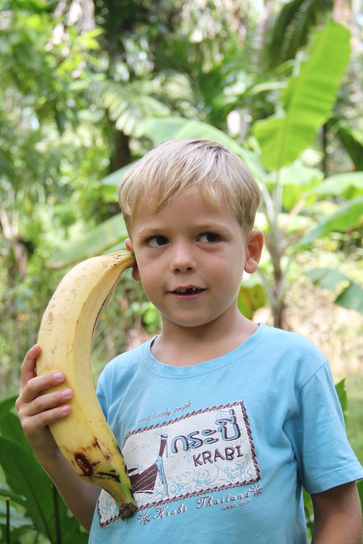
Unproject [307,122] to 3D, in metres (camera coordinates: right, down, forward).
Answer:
(1.08, -1.27, 4.39)

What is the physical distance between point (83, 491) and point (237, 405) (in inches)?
18.1

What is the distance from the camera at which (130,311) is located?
636cm

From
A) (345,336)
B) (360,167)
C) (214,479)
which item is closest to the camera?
(214,479)

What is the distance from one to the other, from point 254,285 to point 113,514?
3.17 metres

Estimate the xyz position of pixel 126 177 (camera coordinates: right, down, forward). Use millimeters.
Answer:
(-131, -225, 1230)

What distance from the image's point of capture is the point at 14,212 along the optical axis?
28.3 feet

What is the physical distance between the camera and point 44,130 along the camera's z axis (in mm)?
9211

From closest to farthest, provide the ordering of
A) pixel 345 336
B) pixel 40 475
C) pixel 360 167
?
pixel 40 475, pixel 345 336, pixel 360 167

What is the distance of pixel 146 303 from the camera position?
635cm

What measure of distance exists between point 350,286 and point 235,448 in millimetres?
3436

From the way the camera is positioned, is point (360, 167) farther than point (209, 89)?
Yes

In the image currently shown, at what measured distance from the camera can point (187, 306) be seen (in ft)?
3.60

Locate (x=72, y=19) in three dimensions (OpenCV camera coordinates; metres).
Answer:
(-1.45, -3.37, 6.88)

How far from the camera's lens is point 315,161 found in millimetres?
8992

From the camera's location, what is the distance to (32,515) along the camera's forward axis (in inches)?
64.9

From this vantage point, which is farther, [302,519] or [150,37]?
[150,37]

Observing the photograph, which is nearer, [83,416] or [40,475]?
[83,416]

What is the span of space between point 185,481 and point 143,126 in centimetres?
450

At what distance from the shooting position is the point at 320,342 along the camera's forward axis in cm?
584

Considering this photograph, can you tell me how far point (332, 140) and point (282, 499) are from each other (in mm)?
13435

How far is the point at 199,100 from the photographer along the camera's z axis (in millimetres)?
8344

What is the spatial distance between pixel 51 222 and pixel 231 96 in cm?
672
